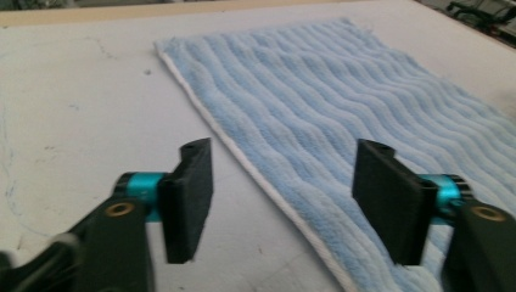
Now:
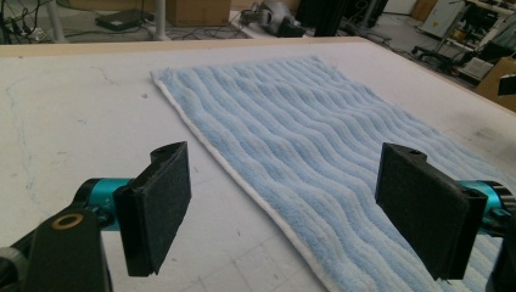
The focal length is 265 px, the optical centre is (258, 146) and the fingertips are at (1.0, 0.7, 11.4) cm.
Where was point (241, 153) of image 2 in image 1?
[261, 144]
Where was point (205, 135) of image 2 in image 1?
[218, 122]
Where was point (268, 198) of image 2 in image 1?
[295, 205]
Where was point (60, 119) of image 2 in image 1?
[48, 105]
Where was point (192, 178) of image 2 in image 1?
[215, 174]
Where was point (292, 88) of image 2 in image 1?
[321, 58]
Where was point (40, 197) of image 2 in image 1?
[22, 207]
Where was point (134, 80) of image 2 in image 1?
[135, 53]
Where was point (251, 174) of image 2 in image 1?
[274, 172]
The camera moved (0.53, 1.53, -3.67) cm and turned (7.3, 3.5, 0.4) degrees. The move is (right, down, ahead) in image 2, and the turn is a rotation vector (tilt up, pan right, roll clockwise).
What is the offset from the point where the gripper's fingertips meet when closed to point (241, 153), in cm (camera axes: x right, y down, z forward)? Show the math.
In image 1: (261, 144)
Lens distortion: small
With the camera's turn undone = (261, 144) rotated by (-7.3, -3.5, -0.4) degrees = (245, 178)
Shift in y = 178 − 153 = 25 px
Pixels from centre = 178 − 146 = 32 px
Depth = (focal length × move down − pixels from centre × move ahead) ÷ shift = (265 × 1.53 − 32 × (-3.67)) ÷ 25 = (405.45 − (-117.44)) ÷ 25 = 522.89 ÷ 25 = 20.9 cm
Right of the camera = (x − centre x) × depth ÷ focal length = (241 − 258) × 20.9 ÷ 265 = -1.3 cm
Down from the camera = (y − centre y) × depth ÷ focal length = (153 − 146) × 20.9 ÷ 265 = 0.6 cm
Offset = (right, down, depth) − fingertips = (-1.3, 0.6, 20.9) − (1.0, 0.7, 11.4) = (-2.3, -0.1, 9.5) cm
Between the fingers? no
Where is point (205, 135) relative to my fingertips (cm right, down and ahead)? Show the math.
In image 1: (218, 122)
Lens distortion: small
With the camera's turn undone = (218, 122) rotated by (-7.3, -3.5, -0.4) degrees = (201, 156)
Shift in y = 156 − 135 = 21 px
Pixels from centre = 156 − 146 = 10 px
Depth = (focal length × move down − pixels from centre × move ahead) ÷ shift = (265 × 1.53 − 10 × (-3.67)) ÷ 21 = (405.45 − (-36.7)) ÷ 21 = 442.15 ÷ 21 = 21.1 cm
Right of the camera = (x − centre x) × depth ÷ focal length = (205 − 258) × 21.1 ÷ 265 = -4.2 cm
Down from the camera = (y − centre y) × depth ÷ focal length = (135 − 146) × 21.1 ÷ 265 = -0.9 cm
Offset = (right, down, depth) − fingertips = (-4.2, -0.9, 21.1) − (1.0, 0.7, 11.4) = (-5.2, -1.6, 9.7) cm
Between the fingers? no
